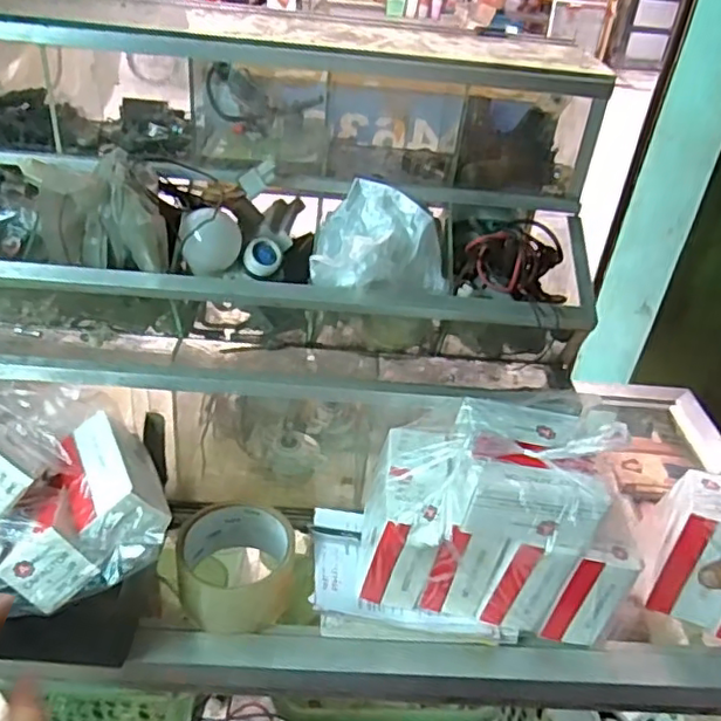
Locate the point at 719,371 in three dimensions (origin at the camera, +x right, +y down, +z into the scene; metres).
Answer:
(0.479, 0.015, 0.908)

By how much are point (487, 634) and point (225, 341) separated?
296mm

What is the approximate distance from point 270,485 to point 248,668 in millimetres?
170

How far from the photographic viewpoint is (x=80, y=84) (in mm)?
795

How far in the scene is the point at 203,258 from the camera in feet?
1.560

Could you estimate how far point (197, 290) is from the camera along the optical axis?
48.3cm

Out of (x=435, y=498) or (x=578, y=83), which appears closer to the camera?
(x=435, y=498)

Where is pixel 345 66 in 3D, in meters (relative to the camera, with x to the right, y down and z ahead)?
(-0.011, -0.216, 0.499)

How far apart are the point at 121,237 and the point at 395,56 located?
9.23 inches

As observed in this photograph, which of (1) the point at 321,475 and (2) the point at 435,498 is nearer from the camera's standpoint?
(2) the point at 435,498

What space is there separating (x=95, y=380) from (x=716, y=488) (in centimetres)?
46.4

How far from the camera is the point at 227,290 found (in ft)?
1.585

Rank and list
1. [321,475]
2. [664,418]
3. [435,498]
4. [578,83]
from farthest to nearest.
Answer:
[664,418]
[321,475]
[578,83]
[435,498]

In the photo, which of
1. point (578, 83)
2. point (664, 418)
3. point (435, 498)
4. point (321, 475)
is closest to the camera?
point (435, 498)

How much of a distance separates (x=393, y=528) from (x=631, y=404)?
465mm

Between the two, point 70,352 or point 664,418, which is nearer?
point 70,352

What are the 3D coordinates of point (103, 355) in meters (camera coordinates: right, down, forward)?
(-0.192, -0.004, 0.508)

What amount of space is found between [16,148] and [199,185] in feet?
0.447

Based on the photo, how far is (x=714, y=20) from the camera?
0.747 meters

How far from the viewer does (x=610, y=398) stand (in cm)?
82.6

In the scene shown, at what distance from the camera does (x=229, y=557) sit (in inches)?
30.47

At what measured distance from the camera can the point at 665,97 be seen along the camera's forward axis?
83.9 centimetres

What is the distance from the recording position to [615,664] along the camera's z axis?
503 mm
